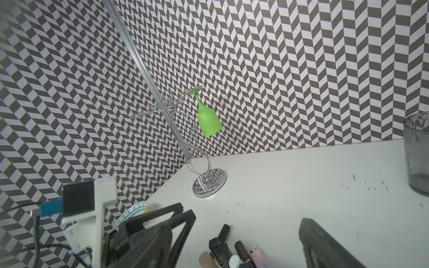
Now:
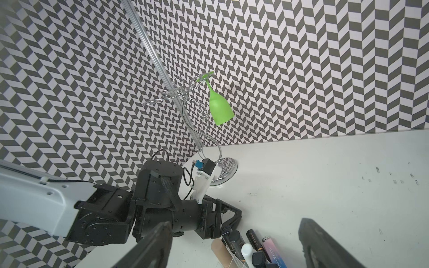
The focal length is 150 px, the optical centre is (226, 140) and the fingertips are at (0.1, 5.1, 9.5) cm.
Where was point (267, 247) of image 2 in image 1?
[255, 257]
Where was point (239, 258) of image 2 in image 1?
out of view
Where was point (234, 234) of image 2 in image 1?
[221, 247]
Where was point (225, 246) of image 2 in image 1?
[213, 259]
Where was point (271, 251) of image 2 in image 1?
[258, 261]
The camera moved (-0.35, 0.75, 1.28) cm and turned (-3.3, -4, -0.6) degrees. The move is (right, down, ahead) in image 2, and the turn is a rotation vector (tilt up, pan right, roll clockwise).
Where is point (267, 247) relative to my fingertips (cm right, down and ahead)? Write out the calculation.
Same point in image 1: (255, 257)
Lens distortion: small
Corrected for the turn = (255, 257) rotated by (3.3, 4, 0.6) degrees = (263, 246)
Shift in x = 263 - 267 = -4 px, too small to triangulate
Depth ~ 30.0 cm
Right of the camera ~ 8.2 cm
Down from the camera ~ 19.9 cm
From the fingertips = (right, down, depth) - fingertips = (8.2, 19.9, 30.0) - (0.1, 5.1, 9.5) = (8.1, 14.8, 20.5) cm
Is that point where the fingertips would close? no
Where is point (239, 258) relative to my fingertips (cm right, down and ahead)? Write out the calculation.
Same point in image 1: out of view, so can't triangulate
Depth ~ 27.8 cm
Right of the camera ~ 2.4 cm
Down from the camera ~ 20.5 cm
From the fingertips = (right, down, depth) - fingertips = (2.4, 20.5, 27.8) - (0.1, 5.1, 9.5) = (2.3, 15.4, 18.3) cm
Is that point where the fingertips would close? no
